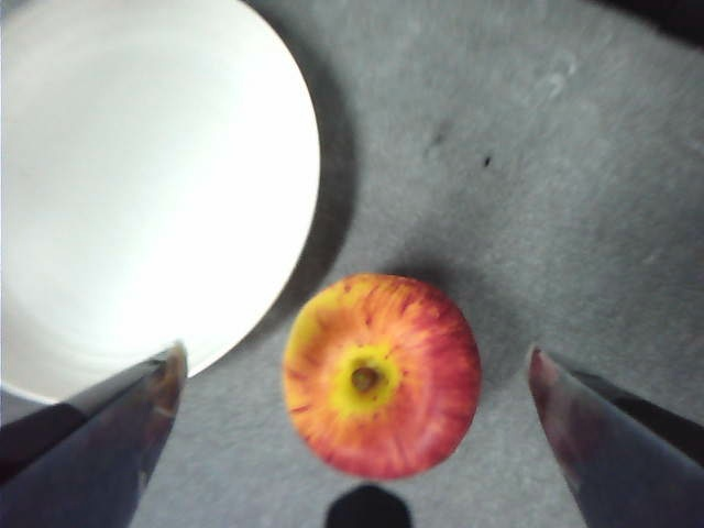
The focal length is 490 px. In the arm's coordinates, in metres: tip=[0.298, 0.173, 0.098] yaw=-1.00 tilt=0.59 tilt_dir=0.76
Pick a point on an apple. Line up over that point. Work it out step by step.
Apple: at (382, 376)
Spot straight below the gripper: (369, 359)
Error right in the image ≈ 0.003 m
Error up in the image ≈ -0.006 m
Image right, in the arm's axes = (cos(yaw), sin(yaw)) = (cos(-1.00), sin(-1.00)) = (0.540, -0.841)
Image up, in the arm's axes = (-sin(yaw), cos(yaw)) = (0.841, 0.540)
Move = error right · image right + error up · image up = 0.003 · (0.540, -0.841) + (-0.006) · (0.841, 0.540) = (-0.003, -0.006) m
New position = tip + move = (0.298, 0.173) + (-0.003, -0.006) = (0.295, 0.167) m
Distance to move = √((-0.003)² + (-0.006)²) = 0.007 m
Already lined up (within 0.02 m)? 0.007 < 0.02, so yes
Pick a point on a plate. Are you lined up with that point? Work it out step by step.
Plate: at (138, 186)
Spot straight below the gripper: (369, 359)
Error right in the image ≈ -0.123 m
Error up in the image ≈ 0.085 m
Image right, in the arm's axes = (cos(yaw), sin(yaw)) = (cos(-1.00), sin(-1.00)) = (0.540, -0.841)
Image up, in the arm's axes = (-sin(yaw), cos(yaw)) = (0.841, 0.540)
Move = error right · image right + error up · image up = -0.123 · (0.540, -0.841) + 0.085 · (0.841, 0.540) = (0.005, 0.149) m
New position = tip + move = (0.298, 0.173) + (0.005, 0.149) = (0.303, 0.322) m
Distance to move = √(0.005² + 0.149²) = 0.149 m
Lined up (within 0.02 m)? 0.149 ≥ 0.02, so no
